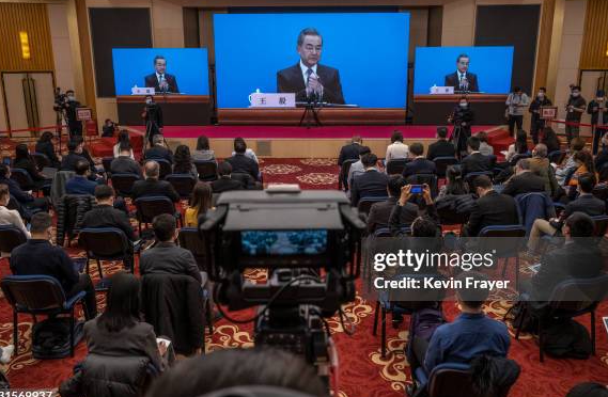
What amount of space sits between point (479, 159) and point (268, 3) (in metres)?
8.41

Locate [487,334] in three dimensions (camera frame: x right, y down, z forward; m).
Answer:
(0.96, 0.71, 2.69)

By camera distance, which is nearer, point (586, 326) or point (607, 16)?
point (586, 326)

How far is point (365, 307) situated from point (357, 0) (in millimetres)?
10410

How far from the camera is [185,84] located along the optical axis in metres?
13.0

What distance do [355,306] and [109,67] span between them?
1152cm

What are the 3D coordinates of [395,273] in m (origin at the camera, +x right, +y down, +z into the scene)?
(0.76, 0.62, 4.25)

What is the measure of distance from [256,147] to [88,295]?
7508 millimetres

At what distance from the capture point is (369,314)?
469cm

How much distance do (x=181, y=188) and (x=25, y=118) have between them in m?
10.6

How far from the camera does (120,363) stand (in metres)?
2.57

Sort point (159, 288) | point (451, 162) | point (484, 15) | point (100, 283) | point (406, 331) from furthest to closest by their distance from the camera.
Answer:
point (484, 15) → point (451, 162) → point (100, 283) → point (406, 331) → point (159, 288)

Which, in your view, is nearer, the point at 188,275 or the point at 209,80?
the point at 188,275

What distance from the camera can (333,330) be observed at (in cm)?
438

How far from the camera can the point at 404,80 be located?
1332cm

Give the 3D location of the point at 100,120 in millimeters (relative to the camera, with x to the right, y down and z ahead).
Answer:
(-5629, -2178, 14212)

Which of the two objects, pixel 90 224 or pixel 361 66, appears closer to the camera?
pixel 90 224

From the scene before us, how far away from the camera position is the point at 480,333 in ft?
8.84

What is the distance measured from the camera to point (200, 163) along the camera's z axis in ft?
24.5

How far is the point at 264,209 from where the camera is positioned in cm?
155

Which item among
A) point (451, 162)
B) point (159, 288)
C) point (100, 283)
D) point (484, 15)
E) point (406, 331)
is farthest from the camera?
point (484, 15)

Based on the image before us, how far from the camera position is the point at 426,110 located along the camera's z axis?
13068 mm

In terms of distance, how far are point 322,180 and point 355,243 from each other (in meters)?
7.55
